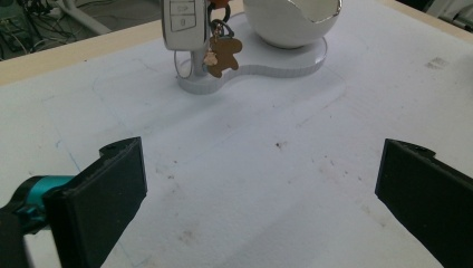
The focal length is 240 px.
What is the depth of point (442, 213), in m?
0.07
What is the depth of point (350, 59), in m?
0.38
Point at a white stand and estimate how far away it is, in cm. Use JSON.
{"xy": [267, 60], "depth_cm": 33.2}
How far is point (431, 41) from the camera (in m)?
0.46
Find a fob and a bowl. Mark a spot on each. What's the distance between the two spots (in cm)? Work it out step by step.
Fob: pixel (184, 12), depth ~ 21.3 cm
Bowl: pixel (289, 22), depth ~ 29.9 cm
Difference in the image plane ~ 11.6 cm
Depth difference = 29.9 - 21.3 = 8.6 cm
Straight-line distance = sqrt(difference in the image plane**2 + depth difference**2) = sqrt(11.6**2 + 8.6**2) = 14.4 cm
